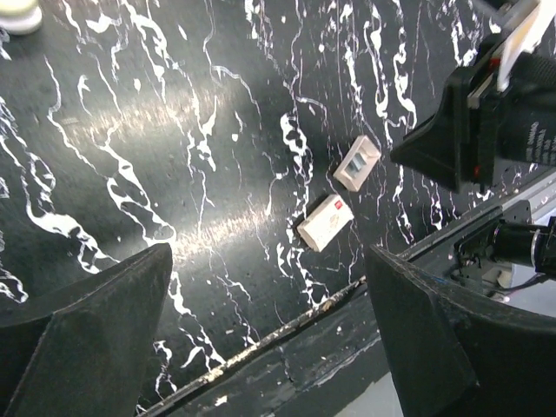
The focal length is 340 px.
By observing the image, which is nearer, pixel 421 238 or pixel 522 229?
pixel 421 238

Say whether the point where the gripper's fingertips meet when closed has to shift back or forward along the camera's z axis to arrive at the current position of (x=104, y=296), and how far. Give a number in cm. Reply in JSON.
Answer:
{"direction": "back", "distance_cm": 5.7}

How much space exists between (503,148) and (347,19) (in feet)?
0.72

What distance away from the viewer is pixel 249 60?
1.022ft

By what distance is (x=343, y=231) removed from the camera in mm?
380

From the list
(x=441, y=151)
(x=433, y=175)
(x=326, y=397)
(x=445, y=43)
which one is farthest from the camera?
(x=445, y=43)

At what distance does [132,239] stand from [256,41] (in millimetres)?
209

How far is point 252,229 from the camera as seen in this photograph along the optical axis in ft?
1.07

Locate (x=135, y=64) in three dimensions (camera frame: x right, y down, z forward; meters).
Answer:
(-0.107, -0.115, 0.265)

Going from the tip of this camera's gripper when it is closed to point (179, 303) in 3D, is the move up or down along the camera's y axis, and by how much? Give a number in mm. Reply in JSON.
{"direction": "down", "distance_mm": 63}

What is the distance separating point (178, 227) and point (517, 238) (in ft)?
1.55

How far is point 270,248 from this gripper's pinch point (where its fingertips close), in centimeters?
18.8

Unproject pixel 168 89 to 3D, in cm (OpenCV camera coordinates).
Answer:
(-8.5, -10.0, 27.9)

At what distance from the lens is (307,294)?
1.192ft

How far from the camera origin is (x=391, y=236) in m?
0.42

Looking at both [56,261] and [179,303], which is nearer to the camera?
[56,261]

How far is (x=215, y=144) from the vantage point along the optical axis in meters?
0.30

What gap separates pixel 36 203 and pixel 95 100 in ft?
0.29

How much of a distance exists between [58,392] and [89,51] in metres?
0.25

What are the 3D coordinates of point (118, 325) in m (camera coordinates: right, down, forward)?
(-0.045, 0.034, 0.100)

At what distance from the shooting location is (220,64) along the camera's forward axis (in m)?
0.30

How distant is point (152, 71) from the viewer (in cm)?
27.2

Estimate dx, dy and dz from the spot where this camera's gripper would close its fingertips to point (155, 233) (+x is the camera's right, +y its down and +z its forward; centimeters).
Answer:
(-9.5, 0.0, 13.3)

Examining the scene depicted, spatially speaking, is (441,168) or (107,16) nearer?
(107,16)

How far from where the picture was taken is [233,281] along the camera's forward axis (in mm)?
320

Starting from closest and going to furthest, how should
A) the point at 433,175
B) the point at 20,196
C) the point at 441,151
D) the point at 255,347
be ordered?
the point at 20,196, the point at 441,151, the point at 433,175, the point at 255,347

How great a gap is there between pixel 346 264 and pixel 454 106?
20.6 cm
